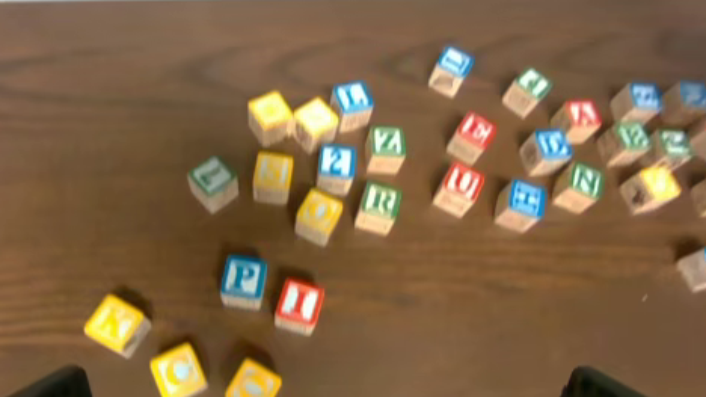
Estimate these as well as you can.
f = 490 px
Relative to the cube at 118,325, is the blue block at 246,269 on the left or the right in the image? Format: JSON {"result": "right"}
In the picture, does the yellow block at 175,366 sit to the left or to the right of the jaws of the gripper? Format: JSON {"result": "left"}
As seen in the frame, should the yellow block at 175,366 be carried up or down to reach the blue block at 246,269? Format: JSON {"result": "up"}
